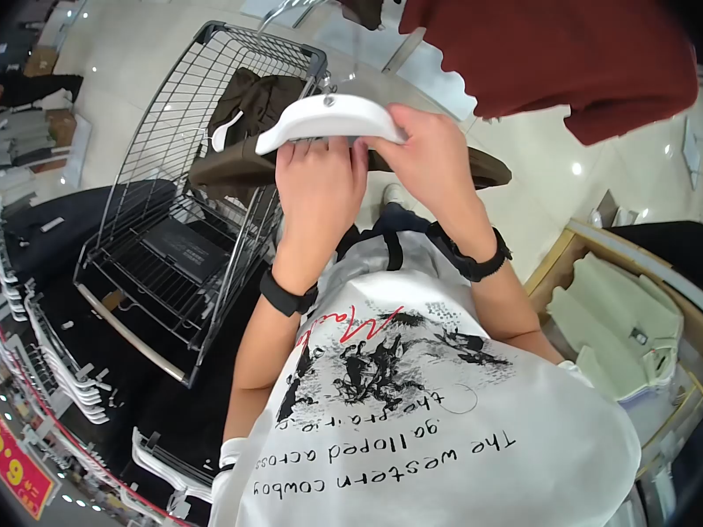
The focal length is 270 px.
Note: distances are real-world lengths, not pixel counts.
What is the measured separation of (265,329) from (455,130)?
285 millimetres

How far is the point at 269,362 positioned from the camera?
11.54 inches

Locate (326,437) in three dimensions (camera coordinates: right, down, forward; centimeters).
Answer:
(-1.8, 13.0, 17.2)

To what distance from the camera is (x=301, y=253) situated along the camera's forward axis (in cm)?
25.2

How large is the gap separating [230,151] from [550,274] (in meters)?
1.668

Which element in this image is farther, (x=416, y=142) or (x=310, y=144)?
(x=310, y=144)

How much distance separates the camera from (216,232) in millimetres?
839

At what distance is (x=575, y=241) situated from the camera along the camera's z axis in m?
1.148

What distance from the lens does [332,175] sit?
238mm

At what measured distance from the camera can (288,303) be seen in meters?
0.265

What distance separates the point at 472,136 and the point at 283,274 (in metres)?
1.346

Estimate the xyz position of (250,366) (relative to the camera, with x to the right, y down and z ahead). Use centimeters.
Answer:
(-12.5, 12.8, 30.1)

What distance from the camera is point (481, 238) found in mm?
238

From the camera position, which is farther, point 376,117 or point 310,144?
point 310,144

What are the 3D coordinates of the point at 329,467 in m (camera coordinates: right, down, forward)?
(-0.014, 0.144, 0.150)

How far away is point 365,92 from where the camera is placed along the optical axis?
1055mm

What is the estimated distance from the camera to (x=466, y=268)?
268mm

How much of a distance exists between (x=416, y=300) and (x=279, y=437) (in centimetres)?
21.5

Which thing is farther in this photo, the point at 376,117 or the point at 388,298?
the point at 388,298

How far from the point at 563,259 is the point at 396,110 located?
1.570 meters

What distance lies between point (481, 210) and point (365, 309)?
6.64 inches
